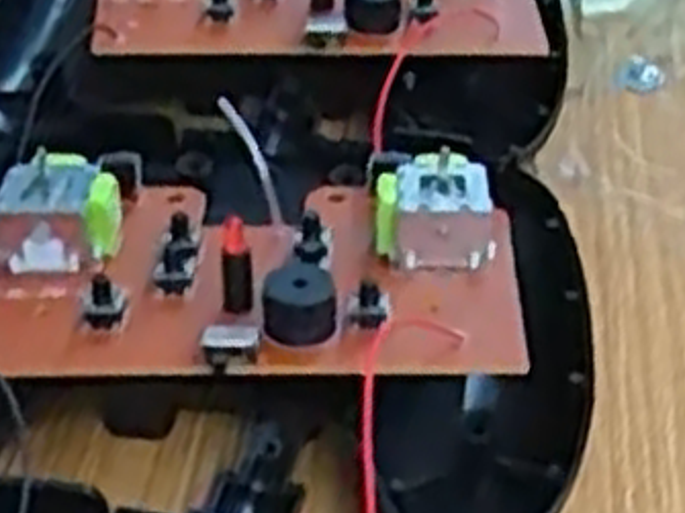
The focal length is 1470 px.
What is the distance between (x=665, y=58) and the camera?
0.335m

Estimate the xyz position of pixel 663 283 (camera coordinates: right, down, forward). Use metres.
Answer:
(0.061, 0.005, 0.278)

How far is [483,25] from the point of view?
1.010 feet

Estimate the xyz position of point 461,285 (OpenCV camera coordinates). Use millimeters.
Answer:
(20, 5, 251)

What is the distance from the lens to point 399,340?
235 mm

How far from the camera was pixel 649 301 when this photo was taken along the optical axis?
0.902 ft

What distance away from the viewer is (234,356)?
231mm

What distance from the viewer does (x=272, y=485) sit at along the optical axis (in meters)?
0.227

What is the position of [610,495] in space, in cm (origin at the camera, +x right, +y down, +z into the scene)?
(4.4, 3.9, 24.2)

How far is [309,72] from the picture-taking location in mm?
300

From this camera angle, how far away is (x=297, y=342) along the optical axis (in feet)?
0.772

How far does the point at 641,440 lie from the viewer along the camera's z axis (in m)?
0.251
